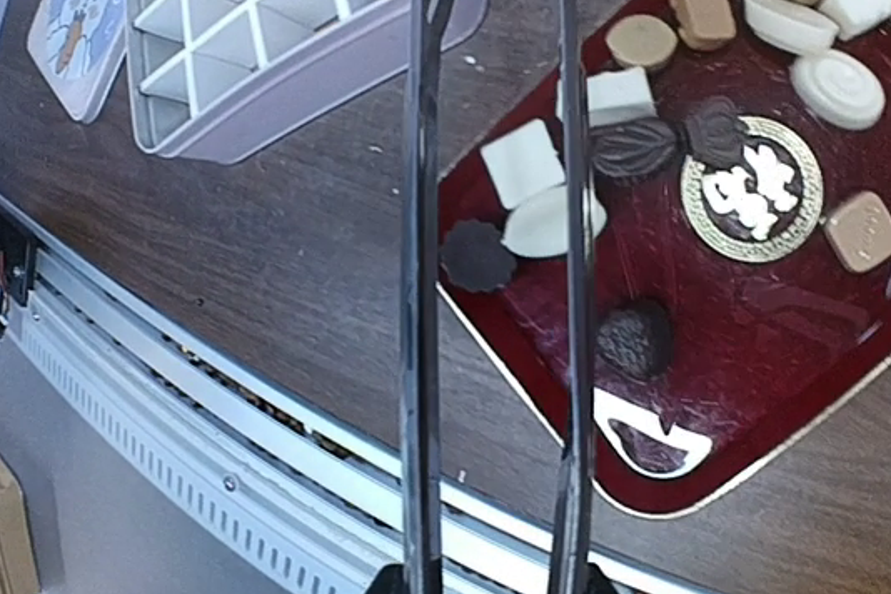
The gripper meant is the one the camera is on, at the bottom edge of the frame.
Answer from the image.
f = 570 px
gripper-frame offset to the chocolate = right: 0.057 metres, up: 0.092 metres and forward: 0.152 metres
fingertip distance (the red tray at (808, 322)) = 0.165 metres
